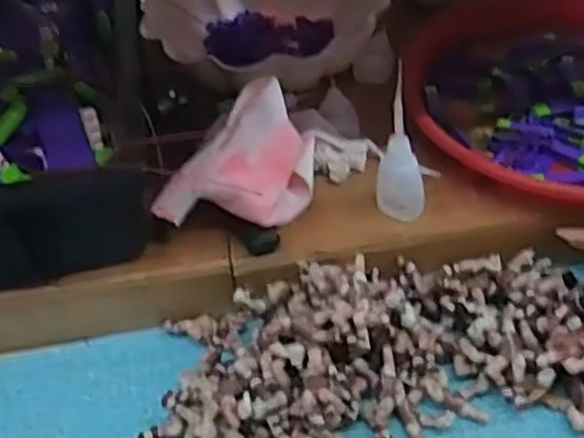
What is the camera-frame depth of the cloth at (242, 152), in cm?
50.7
